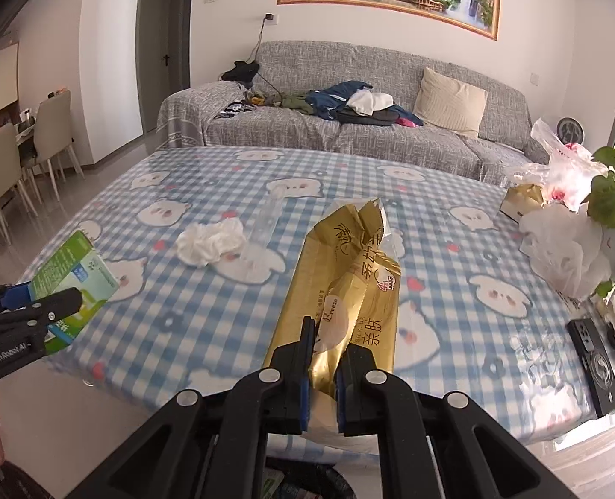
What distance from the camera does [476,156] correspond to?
3.254ft

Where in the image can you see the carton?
(76, 282)

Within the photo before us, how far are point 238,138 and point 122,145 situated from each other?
7.095ft

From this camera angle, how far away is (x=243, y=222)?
14.98 inches

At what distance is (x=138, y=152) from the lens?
2.31 meters

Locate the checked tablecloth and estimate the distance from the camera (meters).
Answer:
(190, 323), 0.244 meters

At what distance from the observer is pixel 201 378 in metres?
0.20

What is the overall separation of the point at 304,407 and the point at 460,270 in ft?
1.07

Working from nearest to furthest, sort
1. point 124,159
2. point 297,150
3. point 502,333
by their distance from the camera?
point 502,333 → point 297,150 → point 124,159

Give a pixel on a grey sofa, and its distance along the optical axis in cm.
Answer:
[360, 131], 102.9 cm

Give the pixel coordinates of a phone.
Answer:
[594,362]

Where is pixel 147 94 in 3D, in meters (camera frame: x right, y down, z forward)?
(-2.027, -1.940, 2.411)

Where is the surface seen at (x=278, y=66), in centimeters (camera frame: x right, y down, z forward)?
(-20.4, -118.1, 139.8)

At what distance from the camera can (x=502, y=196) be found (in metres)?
0.53

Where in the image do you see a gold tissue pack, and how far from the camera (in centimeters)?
(348,281), 11.6 centimeters

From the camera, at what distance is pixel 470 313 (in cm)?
26.0

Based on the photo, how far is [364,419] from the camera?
0.06m

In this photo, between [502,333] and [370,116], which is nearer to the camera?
[502,333]

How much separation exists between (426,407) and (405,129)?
129.9 centimetres

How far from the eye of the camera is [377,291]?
0.413 feet

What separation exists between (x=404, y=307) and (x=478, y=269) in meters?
0.15

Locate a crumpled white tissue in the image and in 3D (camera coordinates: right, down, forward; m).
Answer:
[209, 240], at (-0.113, -0.010, 0.287)

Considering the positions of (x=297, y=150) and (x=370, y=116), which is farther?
(x=370, y=116)
